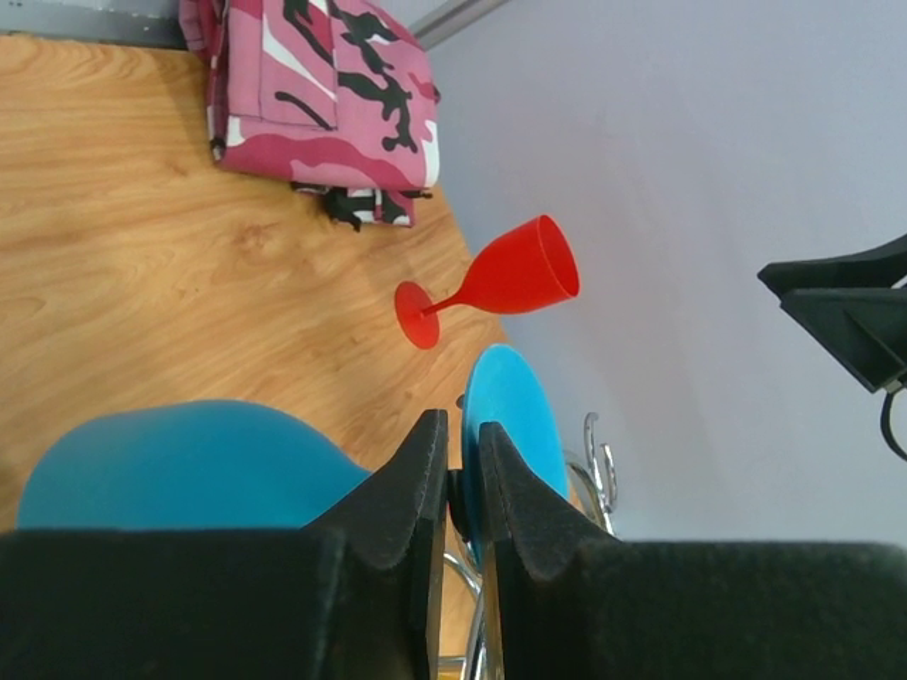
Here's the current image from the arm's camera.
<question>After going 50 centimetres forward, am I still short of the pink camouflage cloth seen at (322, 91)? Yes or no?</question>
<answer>No.</answer>
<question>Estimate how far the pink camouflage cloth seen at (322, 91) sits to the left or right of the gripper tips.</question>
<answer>12.0 centimetres left to line up with the pink camouflage cloth seen at (322, 91).</answer>
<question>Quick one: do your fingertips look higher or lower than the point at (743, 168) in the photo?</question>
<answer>The fingertips are lower in the photo.</answer>
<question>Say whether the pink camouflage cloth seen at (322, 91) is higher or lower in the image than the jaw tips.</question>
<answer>The pink camouflage cloth seen at (322, 91) is higher in the image.</answer>
